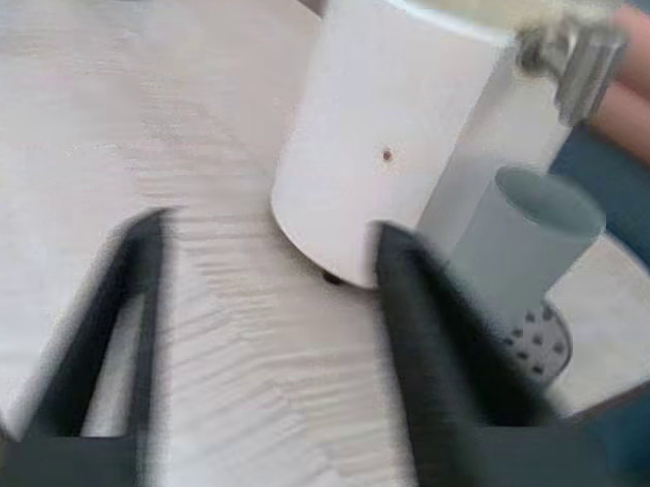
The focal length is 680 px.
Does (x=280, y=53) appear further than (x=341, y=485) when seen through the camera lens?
Yes

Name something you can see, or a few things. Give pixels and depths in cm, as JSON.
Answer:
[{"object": "cup", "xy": [525, 240], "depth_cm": 45.4}]

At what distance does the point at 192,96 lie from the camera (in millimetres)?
808

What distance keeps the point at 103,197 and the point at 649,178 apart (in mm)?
1158

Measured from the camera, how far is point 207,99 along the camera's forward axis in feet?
2.67

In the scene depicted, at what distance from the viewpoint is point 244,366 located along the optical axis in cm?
49.7

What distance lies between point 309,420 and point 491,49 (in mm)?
273

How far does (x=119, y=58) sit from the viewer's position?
0.84 metres

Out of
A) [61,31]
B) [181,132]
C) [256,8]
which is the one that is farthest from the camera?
[256,8]

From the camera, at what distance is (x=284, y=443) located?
1.492 feet

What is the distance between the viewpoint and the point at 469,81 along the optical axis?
1.547 feet

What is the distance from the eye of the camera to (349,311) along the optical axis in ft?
1.91

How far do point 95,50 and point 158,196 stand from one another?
317 mm

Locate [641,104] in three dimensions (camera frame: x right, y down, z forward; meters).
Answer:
(0.570, -0.256, 1.371)

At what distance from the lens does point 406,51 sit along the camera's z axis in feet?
1.56

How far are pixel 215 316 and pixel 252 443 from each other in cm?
11.8

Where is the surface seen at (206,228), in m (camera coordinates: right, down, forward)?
(-0.110, -0.014, 0.614)

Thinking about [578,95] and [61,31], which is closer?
[578,95]
